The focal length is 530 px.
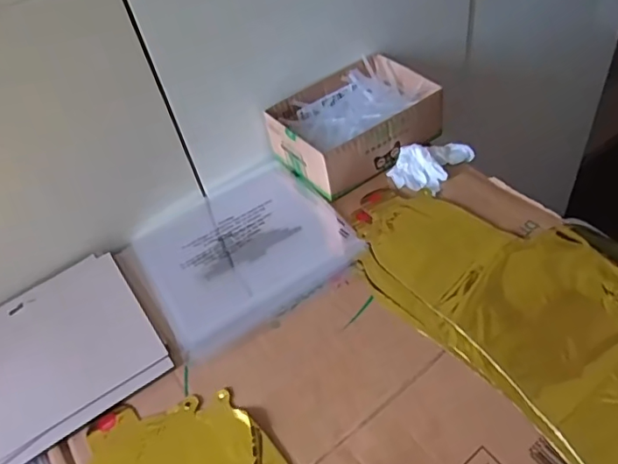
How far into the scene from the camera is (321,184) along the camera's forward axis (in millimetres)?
609

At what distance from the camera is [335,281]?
1.776ft

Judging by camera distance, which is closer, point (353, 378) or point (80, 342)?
point (353, 378)

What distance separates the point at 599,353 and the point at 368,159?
1.017 feet

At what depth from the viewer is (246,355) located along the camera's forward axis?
1.640 ft

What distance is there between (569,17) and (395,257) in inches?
39.67

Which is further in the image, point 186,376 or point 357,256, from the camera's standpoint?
point 357,256

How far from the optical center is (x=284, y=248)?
0.58 metres

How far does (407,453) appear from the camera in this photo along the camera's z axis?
0.42 m

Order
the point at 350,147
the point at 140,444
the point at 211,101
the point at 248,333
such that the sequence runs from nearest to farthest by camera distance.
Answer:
the point at 140,444
the point at 248,333
the point at 350,147
the point at 211,101

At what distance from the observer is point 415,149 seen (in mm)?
628

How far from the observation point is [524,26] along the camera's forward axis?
131.4 centimetres

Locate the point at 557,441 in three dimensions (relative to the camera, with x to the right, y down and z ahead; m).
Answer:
(0.193, 0.163, 0.404)

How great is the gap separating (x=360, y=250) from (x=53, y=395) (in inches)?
12.55

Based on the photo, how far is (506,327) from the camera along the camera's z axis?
0.47 m

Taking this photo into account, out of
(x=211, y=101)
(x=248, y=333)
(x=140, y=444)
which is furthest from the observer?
(x=211, y=101)

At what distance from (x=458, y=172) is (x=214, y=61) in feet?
1.17

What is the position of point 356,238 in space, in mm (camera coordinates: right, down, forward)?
(51, 7, 567)

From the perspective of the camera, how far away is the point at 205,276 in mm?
567

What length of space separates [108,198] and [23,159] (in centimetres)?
10.3

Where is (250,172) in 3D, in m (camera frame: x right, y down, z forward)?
(-0.075, -0.077, 0.695)

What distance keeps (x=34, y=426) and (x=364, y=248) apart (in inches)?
13.55
